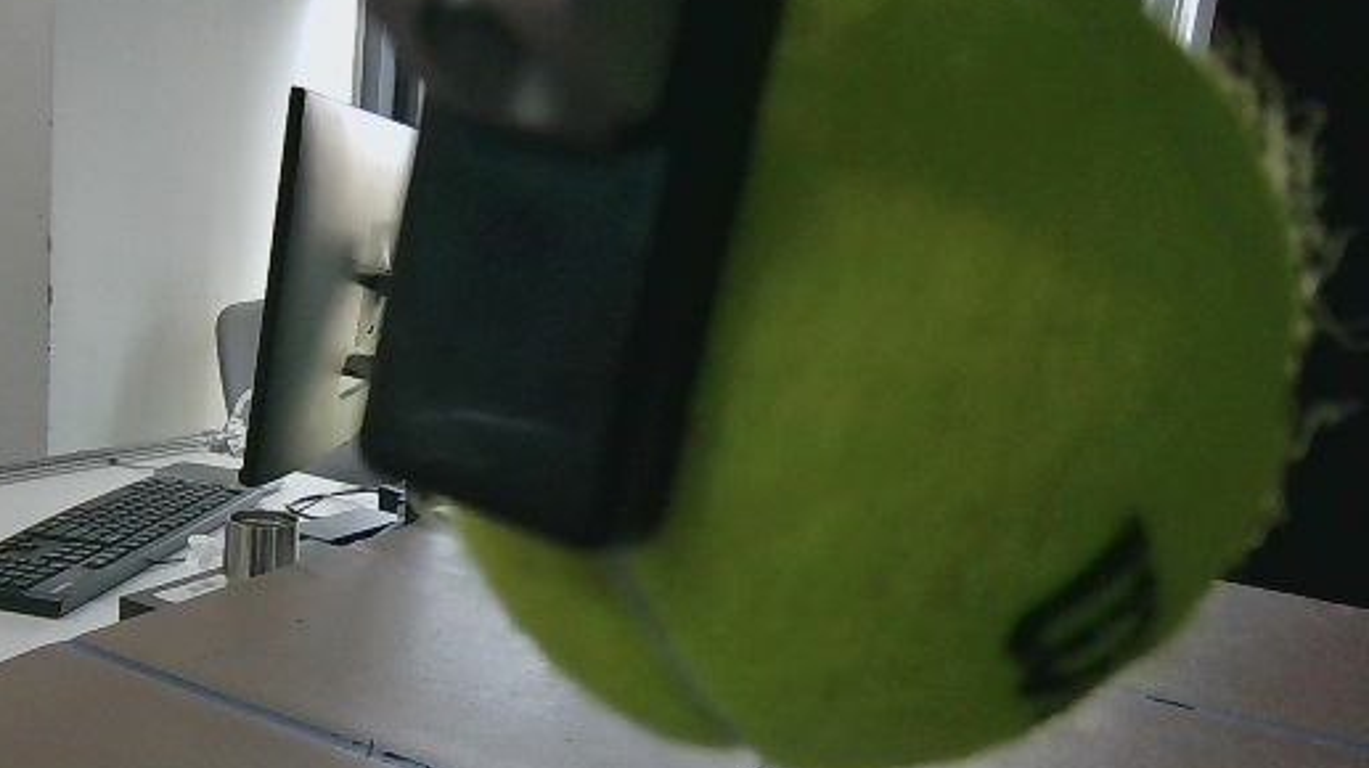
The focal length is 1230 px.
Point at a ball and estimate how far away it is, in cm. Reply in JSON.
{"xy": [989, 425], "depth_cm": 11.2}
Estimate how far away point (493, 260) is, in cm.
11.9
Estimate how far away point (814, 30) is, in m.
0.105
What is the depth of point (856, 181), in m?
0.108
